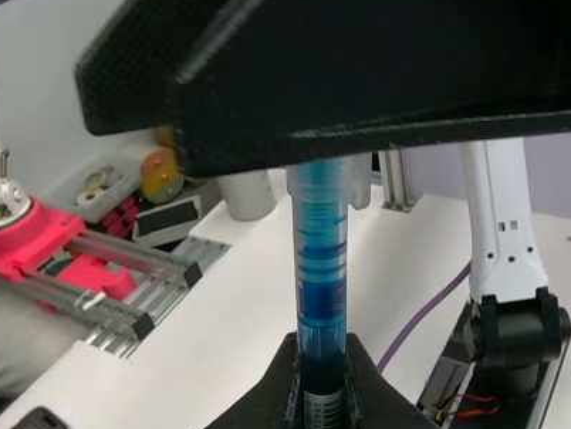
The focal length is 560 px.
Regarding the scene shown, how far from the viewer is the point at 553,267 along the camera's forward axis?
69.1 cm

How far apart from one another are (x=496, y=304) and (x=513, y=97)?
0.42m

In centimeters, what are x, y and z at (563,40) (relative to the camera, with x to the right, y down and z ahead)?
(5.2, -3.3, 10.3)

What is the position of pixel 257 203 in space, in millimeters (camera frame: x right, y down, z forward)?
(-43, -16, 915)

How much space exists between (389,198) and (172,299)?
364 millimetres

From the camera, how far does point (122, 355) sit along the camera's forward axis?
0.75 meters

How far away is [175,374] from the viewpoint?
0.70m

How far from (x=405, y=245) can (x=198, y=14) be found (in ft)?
2.35

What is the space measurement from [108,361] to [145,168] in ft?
5.74

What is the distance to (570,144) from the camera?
0.69 metres

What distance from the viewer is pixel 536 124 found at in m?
0.09

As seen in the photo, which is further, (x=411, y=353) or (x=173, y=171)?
(x=173, y=171)

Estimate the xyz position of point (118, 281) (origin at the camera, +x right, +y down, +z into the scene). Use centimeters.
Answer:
(-25.2, 10.4, 86.6)

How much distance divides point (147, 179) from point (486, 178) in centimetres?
209.4

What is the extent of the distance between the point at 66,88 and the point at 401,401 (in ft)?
8.00

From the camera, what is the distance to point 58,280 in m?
0.89

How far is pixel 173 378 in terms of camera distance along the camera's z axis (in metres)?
0.70

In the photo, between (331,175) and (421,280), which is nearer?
(331,175)

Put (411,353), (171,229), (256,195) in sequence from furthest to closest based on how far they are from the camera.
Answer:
(171,229) → (256,195) → (411,353)

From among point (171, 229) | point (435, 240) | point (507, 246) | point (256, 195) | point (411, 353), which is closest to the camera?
point (507, 246)

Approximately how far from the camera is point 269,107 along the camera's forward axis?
2.99 inches

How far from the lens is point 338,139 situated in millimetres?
81

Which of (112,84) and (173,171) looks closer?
(112,84)
